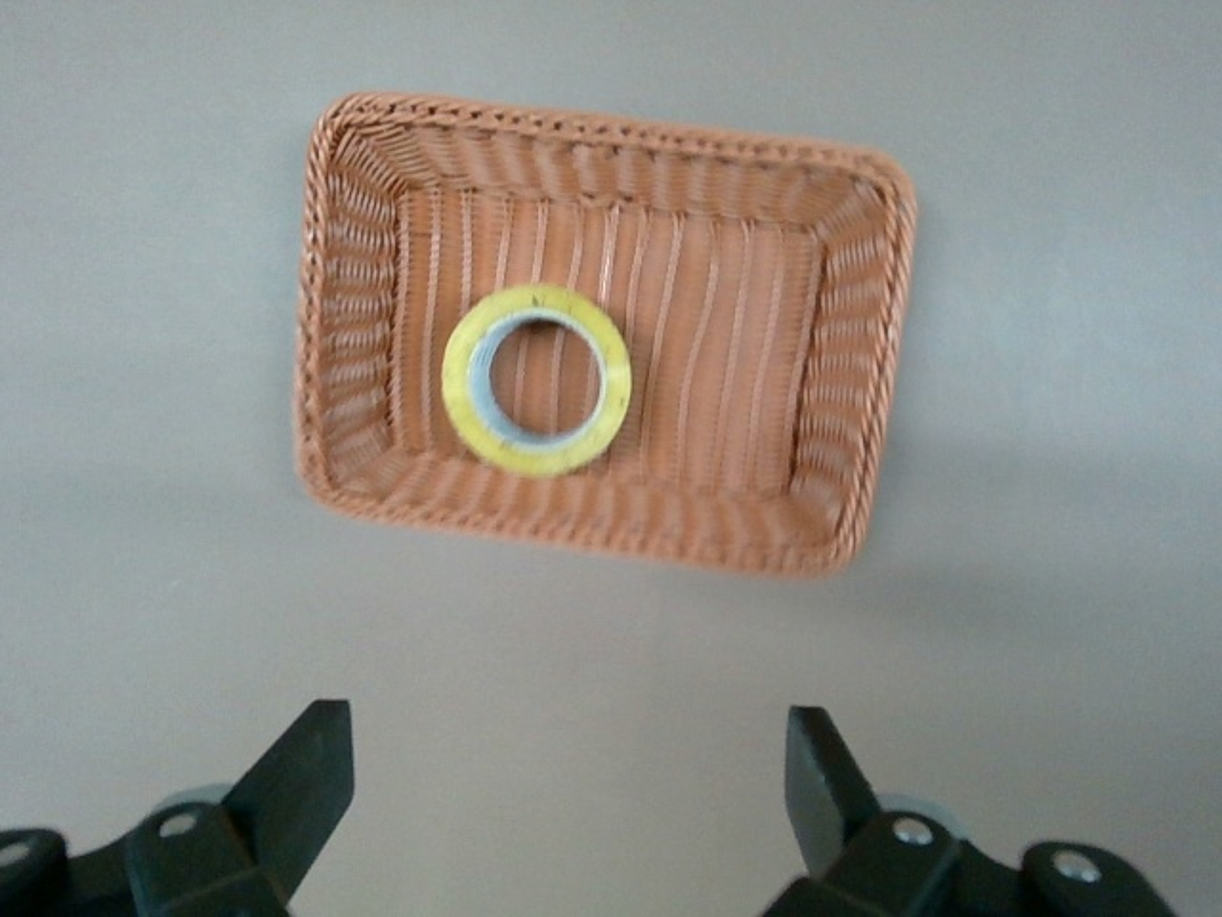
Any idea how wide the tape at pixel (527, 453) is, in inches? Around 4.4 inches, I'd say.
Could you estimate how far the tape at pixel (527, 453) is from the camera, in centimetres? Approximately 45.1 centimetres.
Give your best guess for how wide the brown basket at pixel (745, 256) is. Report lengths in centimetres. My estimate is 24.3 centimetres.
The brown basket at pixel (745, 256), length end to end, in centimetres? 34.2 centimetres end to end.
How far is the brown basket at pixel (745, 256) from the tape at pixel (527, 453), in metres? I'd say 0.184 metres.
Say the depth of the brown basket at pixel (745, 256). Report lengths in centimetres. That's 46.6 centimetres.
